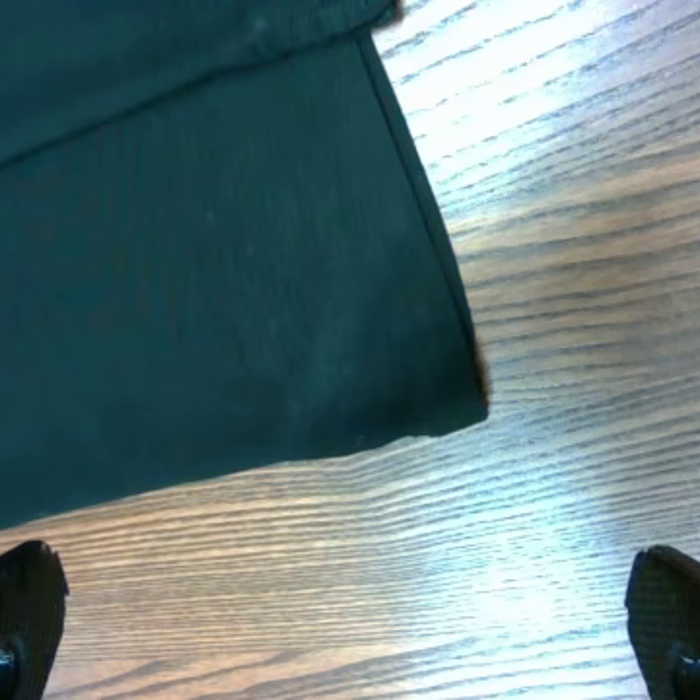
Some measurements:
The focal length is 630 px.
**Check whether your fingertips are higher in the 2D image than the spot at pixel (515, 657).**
Yes.

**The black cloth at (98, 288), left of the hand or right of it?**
Pretty sure it's left.

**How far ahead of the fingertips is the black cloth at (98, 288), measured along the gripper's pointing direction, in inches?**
That'd be 6 inches.

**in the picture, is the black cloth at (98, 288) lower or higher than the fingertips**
In the picture, the black cloth at (98, 288) appears higher than the fingertips.

